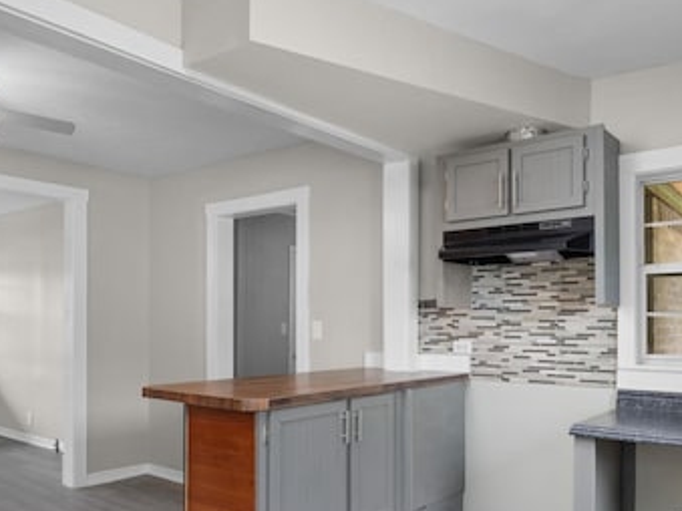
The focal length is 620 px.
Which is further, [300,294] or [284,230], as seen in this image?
[284,230]

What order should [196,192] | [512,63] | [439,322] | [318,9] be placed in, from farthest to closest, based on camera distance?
[196,192]
[439,322]
[512,63]
[318,9]

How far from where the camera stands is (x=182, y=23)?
101 inches

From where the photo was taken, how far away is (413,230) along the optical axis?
11.7ft

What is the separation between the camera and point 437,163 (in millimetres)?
3270

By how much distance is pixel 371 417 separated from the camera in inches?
108

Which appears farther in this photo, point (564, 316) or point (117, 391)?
point (117, 391)

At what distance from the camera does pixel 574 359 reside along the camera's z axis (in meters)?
3.05

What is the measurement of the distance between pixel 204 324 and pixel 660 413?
11.2 feet

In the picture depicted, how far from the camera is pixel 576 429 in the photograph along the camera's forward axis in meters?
2.38

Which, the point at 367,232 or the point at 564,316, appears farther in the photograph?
the point at 367,232

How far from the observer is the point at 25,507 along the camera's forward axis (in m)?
4.38

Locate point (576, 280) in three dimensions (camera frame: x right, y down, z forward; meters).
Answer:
(1.20, 0.13, 3.10)

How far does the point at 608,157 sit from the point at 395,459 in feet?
5.66

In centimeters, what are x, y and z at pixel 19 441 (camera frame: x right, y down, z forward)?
(-335, 197, 670)

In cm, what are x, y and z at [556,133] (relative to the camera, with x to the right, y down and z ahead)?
(100, -55, 287)

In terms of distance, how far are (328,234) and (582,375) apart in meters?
1.90

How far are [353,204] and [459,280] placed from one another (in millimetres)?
996

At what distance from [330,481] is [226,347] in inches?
101

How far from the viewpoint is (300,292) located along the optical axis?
4.34 meters

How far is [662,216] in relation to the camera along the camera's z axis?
302 centimetres

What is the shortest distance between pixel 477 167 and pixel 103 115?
2.32m

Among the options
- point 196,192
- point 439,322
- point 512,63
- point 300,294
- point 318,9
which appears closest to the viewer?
point 318,9
